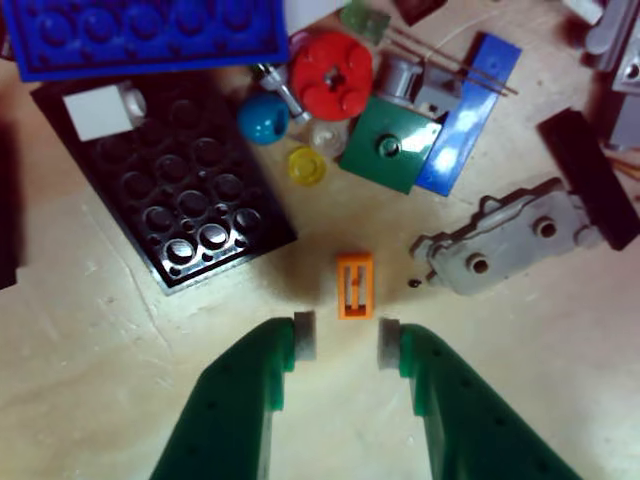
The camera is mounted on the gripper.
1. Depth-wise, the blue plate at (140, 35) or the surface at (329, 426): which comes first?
The blue plate at (140, 35), I think.
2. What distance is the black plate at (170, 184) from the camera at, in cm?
The depth is 10.5 cm.
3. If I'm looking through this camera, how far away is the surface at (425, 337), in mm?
Roughly 98 mm.
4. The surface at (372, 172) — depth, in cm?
It's roughly 10.2 cm from the lens.
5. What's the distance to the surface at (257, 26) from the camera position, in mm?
85 mm from the camera.
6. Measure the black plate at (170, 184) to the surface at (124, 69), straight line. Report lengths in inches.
Somewhere around 1.2 in.
